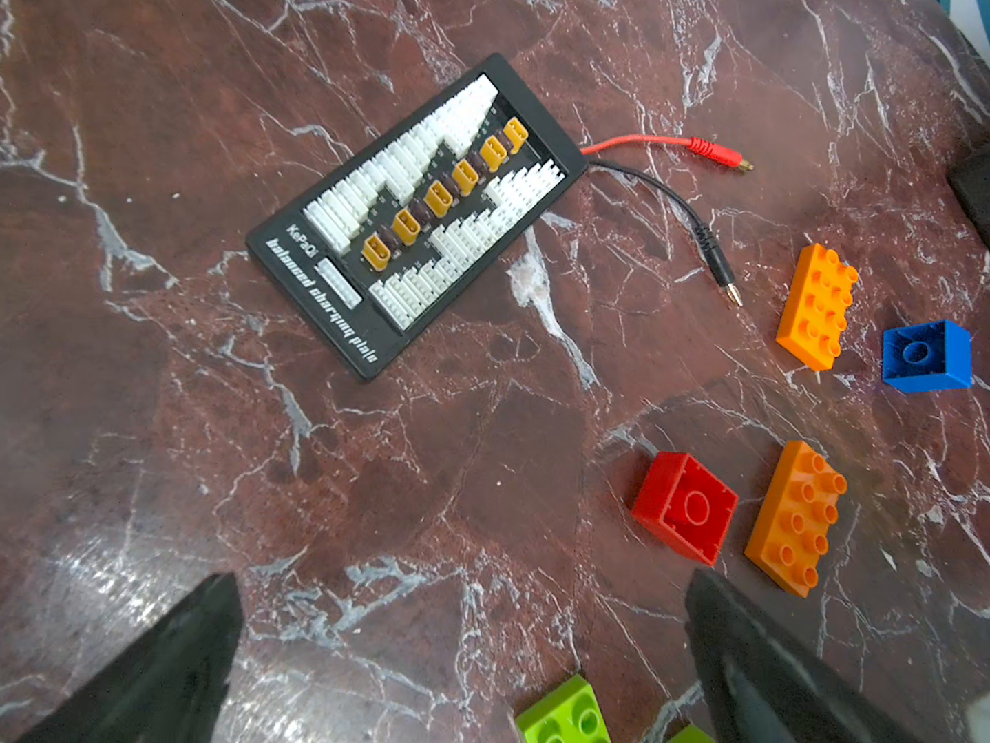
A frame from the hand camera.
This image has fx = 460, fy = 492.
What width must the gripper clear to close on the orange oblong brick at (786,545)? 1.4 in
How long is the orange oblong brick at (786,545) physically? 2.5 in
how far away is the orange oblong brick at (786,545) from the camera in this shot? 8.6 in
